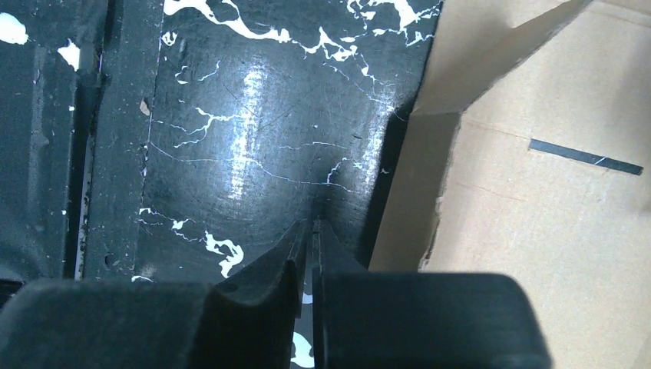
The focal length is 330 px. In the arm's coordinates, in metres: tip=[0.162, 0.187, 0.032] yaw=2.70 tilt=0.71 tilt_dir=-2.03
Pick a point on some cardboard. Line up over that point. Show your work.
Cardboard: at (503, 207)
Going straight down, the gripper lands at: (309, 215)
Error right in the picture ≈ 0.097 m
Error up in the picture ≈ 0.004 m
Picture right, in the arm's axes = (cos(yaw), sin(yaw)) = (cos(2.70), sin(2.70)) = (-0.904, 0.427)
Picture up, in the arm's axes = (-sin(yaw), cos(yaw)) = (-0.427, -0.904)
Move = error right * picture right + error up * picture up = 0.097 * (-0.904, 0.427) + 0.004 * (-0.427, -0.904) = (-0.089, 0.038) m
Goal = tip + move = (0.162, 0.187) + (-0.089, 0.038) = (0.073, 0.225) m
Distance to move = sqrt((-0.089)^2 + 0.038^2) = 0.097 m
Already lined up (within 0.02 m)? 0.097 >= 0.02, so no
